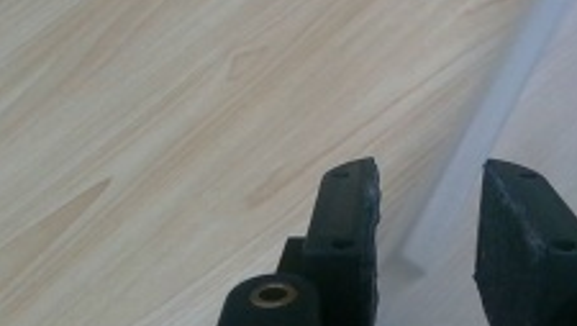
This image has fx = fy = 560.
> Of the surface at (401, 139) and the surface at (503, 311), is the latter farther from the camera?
No.
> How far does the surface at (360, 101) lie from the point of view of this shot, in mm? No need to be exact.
218 millimeters.
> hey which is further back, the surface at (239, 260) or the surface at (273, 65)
The surface at (273, 65).
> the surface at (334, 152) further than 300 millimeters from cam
No.
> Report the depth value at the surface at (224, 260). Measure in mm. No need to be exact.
202 millimeters.
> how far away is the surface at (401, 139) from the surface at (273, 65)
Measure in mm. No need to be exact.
69 millimeters.
